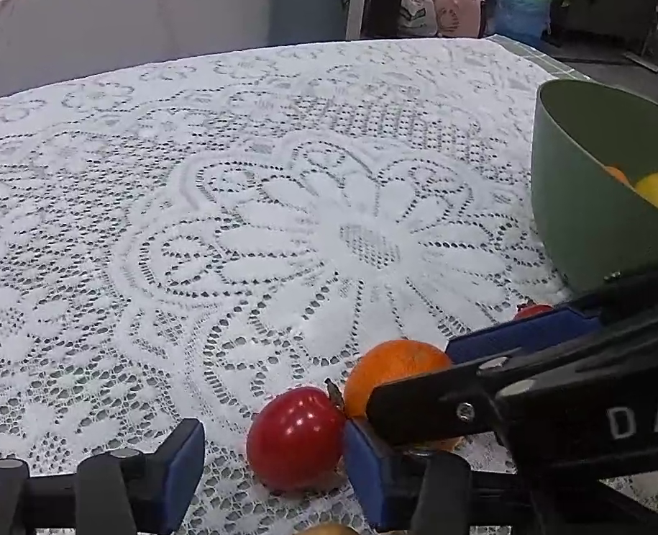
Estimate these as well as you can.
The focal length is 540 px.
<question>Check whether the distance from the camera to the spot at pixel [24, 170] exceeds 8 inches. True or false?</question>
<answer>True</answer>
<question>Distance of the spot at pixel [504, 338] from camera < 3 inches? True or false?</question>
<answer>False</answer>
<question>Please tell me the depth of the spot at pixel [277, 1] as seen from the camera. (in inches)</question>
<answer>About 62.0 inches</answer>
